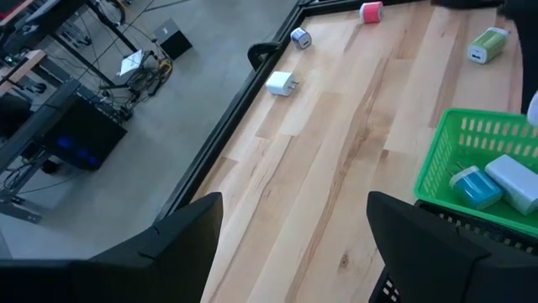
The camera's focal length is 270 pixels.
Which side of the teal block at pixel (475, 187) is its far side from the gripper, left or right, as the camera sees it?
right

Is the teal block at pixel (475, 187) inside a full-height crop that spans from the image's right edge to the gripper?
yes

If the photo were mistakenly rotated 180 degrees and then flipped top-to-bottom, which side of centre would the white block at pixel (514, 180) be on, left or right?
left

Because of the white block at pixel (514, 180), which side of the frame is the risky lane, right or left?
right

